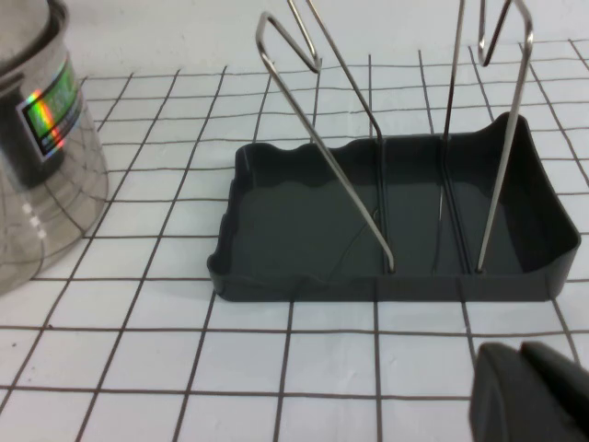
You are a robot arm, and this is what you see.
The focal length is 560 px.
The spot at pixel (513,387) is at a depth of 95 millimetres.
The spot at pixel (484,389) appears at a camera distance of 110 millimetres.
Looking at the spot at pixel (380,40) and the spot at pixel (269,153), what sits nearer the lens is the spot at pixel (269,153).
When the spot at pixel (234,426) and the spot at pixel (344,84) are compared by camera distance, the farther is the spot at pixel (344,84).
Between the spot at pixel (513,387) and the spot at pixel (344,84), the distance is 466 millimetres.
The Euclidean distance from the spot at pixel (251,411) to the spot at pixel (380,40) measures 407 millimetres.
